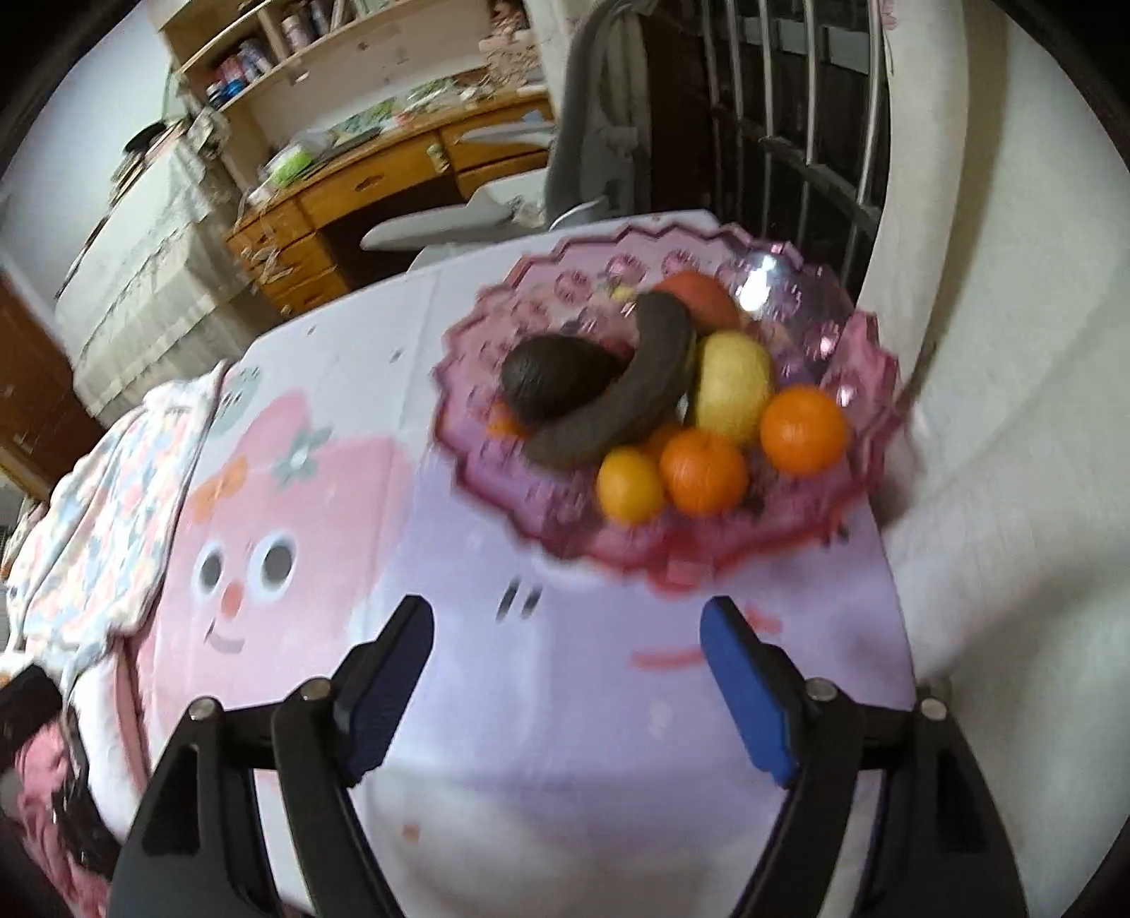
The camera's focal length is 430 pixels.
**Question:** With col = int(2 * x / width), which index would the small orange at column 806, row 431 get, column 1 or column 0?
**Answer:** Column 1.

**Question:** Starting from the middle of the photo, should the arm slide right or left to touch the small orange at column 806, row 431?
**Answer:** Right.

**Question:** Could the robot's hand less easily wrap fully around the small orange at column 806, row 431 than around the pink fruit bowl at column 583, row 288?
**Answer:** No.

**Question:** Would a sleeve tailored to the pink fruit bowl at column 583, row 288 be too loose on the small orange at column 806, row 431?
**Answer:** Yes.

